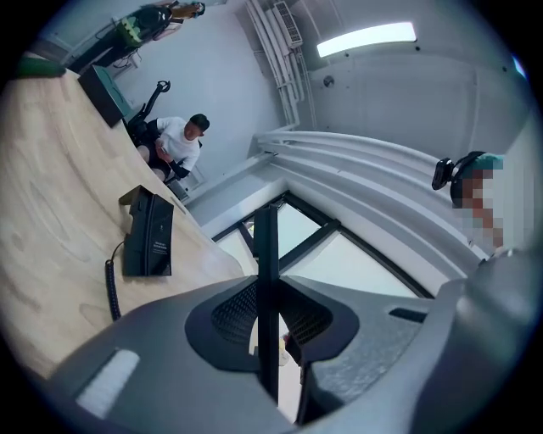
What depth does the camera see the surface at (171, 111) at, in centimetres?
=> 135.2 cm
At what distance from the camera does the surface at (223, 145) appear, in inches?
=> 81.2 in
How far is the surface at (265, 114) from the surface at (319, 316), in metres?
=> 2.851 m
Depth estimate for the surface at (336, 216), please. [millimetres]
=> 1244 mm
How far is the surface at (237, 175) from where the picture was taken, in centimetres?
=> 217.8 cm
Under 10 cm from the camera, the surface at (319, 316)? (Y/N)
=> Y
